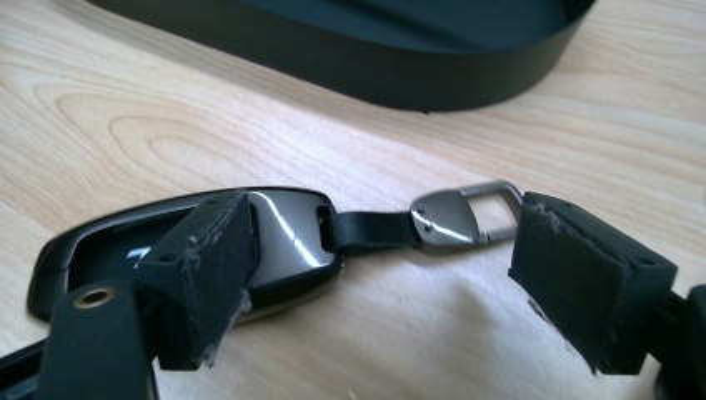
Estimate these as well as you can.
**Question:** Which way, right or left, should the robot turn its wrist to bring the key fob to the middle of the picture?
**Answer:** Left.

**Question:** Were the wrist camera rolled upside down about its lens axis, would the metal clasp show up to the left or right of the key fob?
**Answer:** Left.

